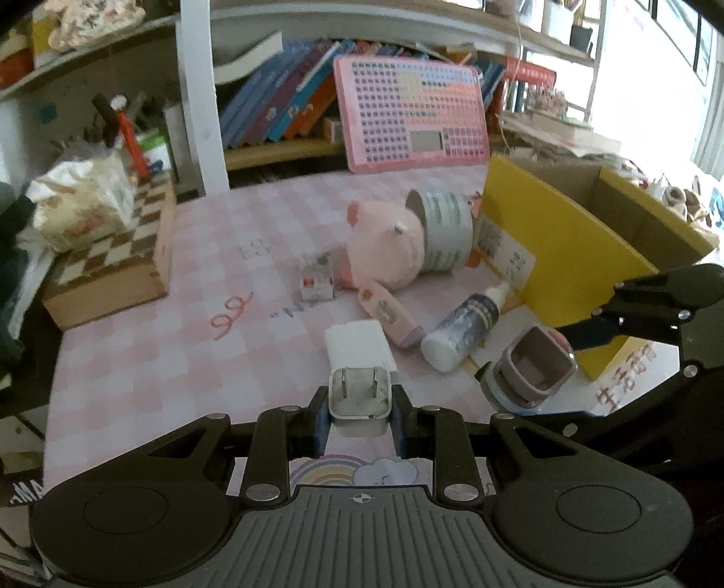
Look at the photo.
1. Guess how far the white post at x=199, y=95 is from the lens. (in centimeters)
36.5
2. please estimate depth for the small white plug adapter at x=360, y=400
(in centimeters)
13.7
3. How far is the larger white charger at x=360, y=346 from the pink keyboard toy at x=410, y=120 in centimeters?
48.1
4. Camera-wise, the small red-white box at x=317, y=278 or the larger white charger at x=360, y=346, which is closer?
larger white charger
5. Looking at this photo, is the pink keyboard toy at x=410, y=120 farther from the camera than the spray bottle at x=464, y=333?
Yes.
6. what's the real distance the spot at x=98, y=212 to the yellow cardboard box at x=557, y=253
(in centimeters)
46.2
